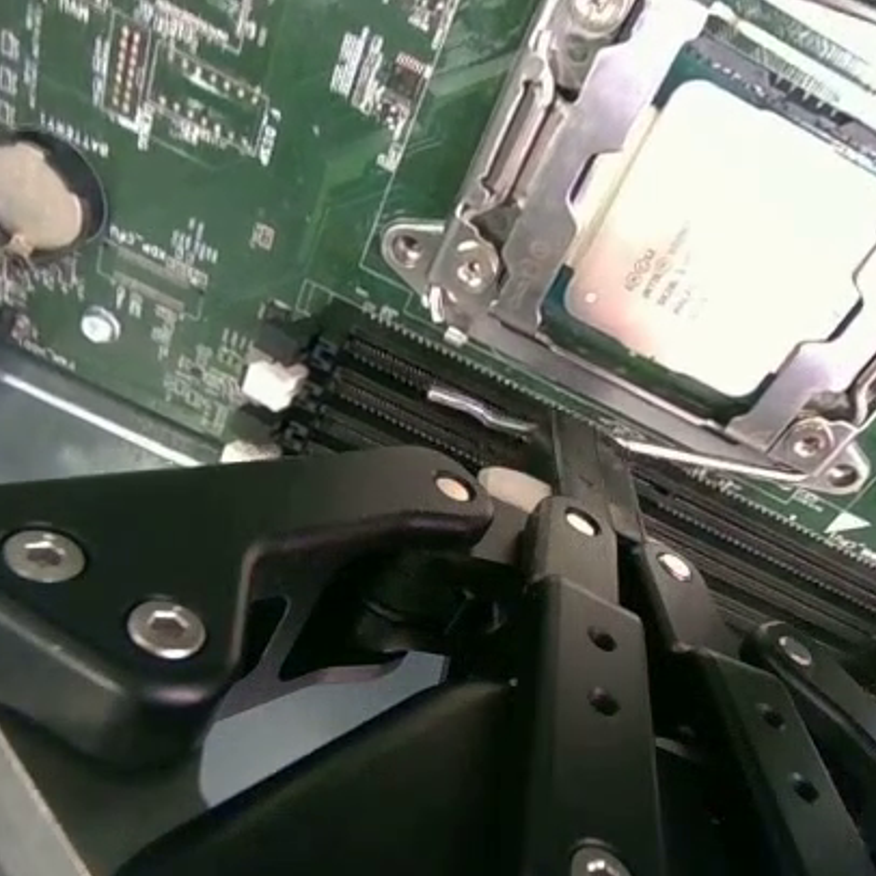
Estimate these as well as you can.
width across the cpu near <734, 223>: 2 inches
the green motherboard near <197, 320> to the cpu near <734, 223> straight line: 4 inches
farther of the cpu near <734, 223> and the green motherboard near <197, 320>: the green motherboard
